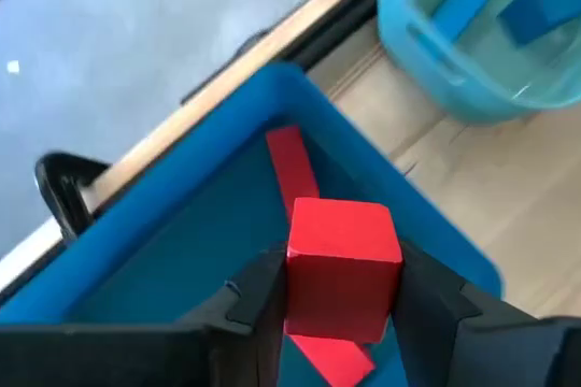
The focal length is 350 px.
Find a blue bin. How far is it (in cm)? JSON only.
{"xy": [155, 257], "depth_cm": 25.7}
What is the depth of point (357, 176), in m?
0.252
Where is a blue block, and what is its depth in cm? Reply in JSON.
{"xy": [530, 16], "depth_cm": 24.2}
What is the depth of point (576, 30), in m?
0.255
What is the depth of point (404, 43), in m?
0.224
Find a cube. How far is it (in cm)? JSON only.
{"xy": [343, 262], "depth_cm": 8.4}
